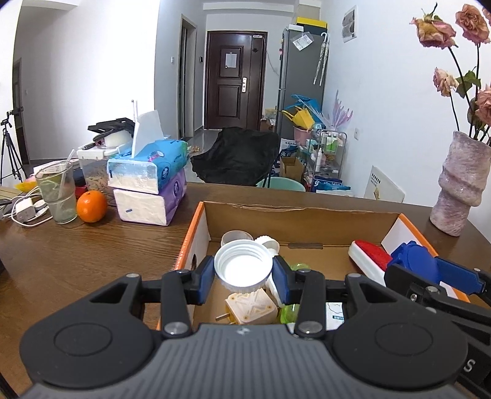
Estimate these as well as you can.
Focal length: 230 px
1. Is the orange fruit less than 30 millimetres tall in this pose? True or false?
False
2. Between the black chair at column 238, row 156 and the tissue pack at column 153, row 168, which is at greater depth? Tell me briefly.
the black chair
